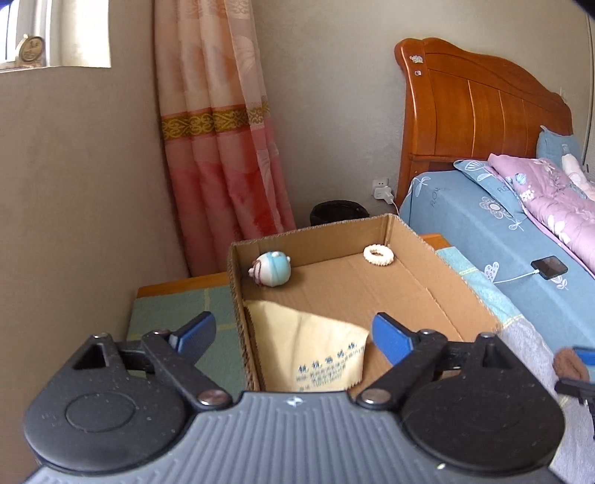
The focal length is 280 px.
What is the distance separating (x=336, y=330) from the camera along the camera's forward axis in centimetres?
29.6

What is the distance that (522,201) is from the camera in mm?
760

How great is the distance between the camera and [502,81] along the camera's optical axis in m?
0.956

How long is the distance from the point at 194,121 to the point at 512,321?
2.537 ft

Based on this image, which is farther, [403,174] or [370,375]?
[403,174]

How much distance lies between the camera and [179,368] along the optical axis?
7.2 cm

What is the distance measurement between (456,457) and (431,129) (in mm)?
1224

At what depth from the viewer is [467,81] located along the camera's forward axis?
93.2 cm

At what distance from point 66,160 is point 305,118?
3.220ft

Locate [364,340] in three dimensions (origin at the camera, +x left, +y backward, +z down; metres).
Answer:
(-0.074, -0.274, 0.095)

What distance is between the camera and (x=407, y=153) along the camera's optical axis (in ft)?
3.524

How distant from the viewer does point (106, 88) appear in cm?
30.9

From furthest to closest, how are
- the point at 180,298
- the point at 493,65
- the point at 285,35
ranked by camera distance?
the point at 493,65 > the point at 285,35 > the point at 180,298

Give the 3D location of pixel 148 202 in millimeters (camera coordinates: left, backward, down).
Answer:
(306, -519, -100)

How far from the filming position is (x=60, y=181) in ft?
0.708

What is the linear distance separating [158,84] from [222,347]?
2.106ft

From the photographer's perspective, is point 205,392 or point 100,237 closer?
point 205,392

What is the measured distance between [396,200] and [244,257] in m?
1.066

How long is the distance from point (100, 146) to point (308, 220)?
1.058 m

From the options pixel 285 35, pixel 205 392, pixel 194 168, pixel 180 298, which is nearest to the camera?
pixel 205 392

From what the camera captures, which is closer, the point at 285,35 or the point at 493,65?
the point at 285,35

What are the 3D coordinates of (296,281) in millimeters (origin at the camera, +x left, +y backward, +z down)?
(-3, -385, 44)

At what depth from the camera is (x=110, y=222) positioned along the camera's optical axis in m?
0.342
